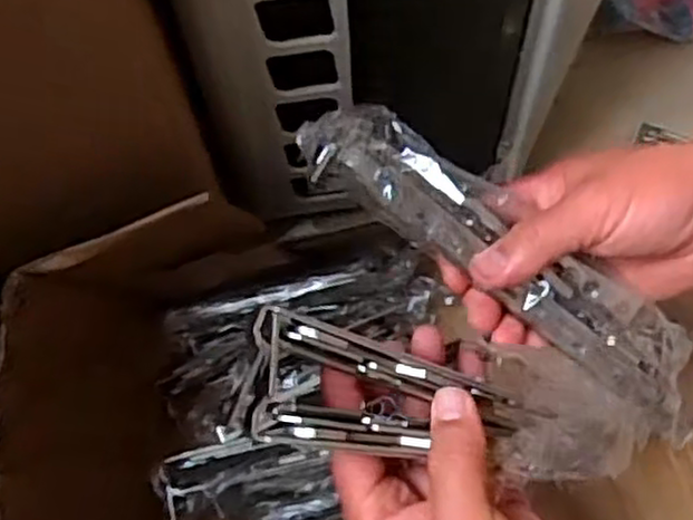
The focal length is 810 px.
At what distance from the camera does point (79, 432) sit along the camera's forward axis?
1.907ft

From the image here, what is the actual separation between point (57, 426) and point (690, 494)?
1.401ft

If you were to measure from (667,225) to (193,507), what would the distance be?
429 mm

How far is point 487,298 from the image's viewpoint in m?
0.403

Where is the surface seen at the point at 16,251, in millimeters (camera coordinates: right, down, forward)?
(-230, -6, 575)

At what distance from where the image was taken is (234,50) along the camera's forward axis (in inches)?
21.26

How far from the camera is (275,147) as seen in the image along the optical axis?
638 mm

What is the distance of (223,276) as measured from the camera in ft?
2.169

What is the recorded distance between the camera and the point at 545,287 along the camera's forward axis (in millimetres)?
405

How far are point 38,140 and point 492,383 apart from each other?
0.292 m

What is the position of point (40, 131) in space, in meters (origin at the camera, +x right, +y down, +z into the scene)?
(-0.174, -0.073, 0.469)

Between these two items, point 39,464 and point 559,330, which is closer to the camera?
point 559,330

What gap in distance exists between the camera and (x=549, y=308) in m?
0.411

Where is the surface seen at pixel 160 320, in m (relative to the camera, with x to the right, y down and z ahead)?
(-0.152, 0.050, 0.669)

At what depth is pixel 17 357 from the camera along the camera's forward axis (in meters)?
0.509

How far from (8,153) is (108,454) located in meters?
0.248

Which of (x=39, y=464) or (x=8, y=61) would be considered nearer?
(x=8, y=61)

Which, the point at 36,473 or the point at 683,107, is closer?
the point at 36,473

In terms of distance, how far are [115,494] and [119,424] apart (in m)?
0.052

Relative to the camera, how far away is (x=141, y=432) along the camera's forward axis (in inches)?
25.46

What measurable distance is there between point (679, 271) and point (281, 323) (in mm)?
207

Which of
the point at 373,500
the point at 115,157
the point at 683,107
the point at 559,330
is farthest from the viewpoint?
the point at 683,107

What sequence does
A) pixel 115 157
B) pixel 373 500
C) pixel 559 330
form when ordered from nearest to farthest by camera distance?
1. pixel 373 500
2. pixel 559 330
3. pixel 115 157
